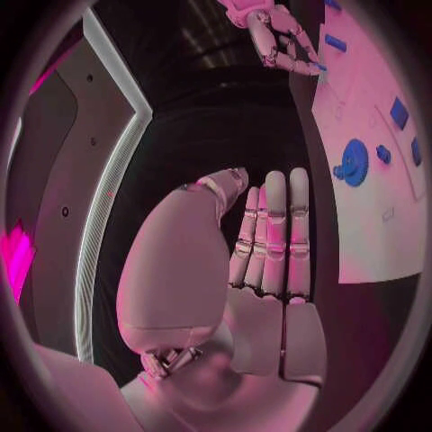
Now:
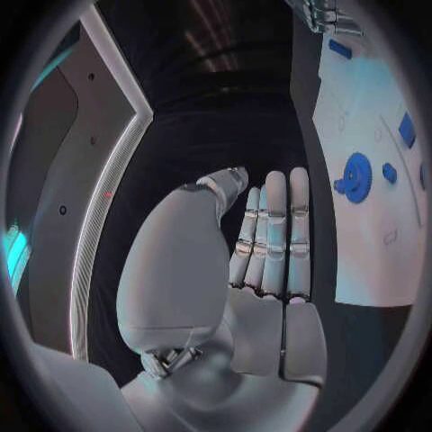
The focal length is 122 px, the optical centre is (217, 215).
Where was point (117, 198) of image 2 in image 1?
[118, 198]
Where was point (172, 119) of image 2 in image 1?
[171, 117]
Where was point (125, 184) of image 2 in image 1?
[126, 183]
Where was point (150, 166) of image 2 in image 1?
[151, 164]
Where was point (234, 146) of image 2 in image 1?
[234, 141]
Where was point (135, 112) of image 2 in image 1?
[135, 112]
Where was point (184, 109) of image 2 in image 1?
[183, 107]
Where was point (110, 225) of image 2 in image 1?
[112, 225]
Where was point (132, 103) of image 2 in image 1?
[132, 103]
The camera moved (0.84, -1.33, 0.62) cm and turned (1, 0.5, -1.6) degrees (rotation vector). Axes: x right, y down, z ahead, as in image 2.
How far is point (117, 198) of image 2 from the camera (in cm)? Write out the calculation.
Same point in image 1: (118, 198)
Lens distortion: too large to triangulate
Depth ~ 104.1 cm
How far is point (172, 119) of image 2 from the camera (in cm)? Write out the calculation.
Same point in image 1: (171, 117)
Lens distortion: too large to triangulate
Depth ~ 113.4 cm
